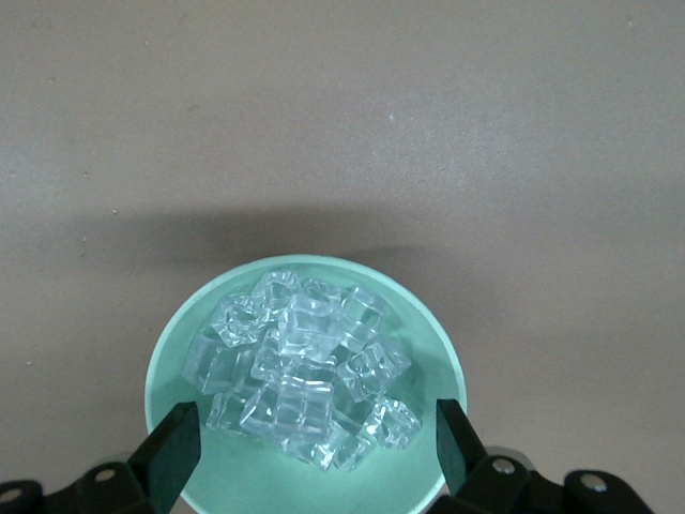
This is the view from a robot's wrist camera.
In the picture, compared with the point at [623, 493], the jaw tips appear higher.
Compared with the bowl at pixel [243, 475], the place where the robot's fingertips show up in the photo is higher.
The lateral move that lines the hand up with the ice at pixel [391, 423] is 3.4 centimeters right.
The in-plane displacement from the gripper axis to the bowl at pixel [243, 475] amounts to 3.9 centimeters left and 5.1 centimeters down.
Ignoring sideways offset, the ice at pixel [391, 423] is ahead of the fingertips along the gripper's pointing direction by 3.7 centimeters.
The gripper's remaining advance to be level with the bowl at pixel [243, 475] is 3.3 centimeters.
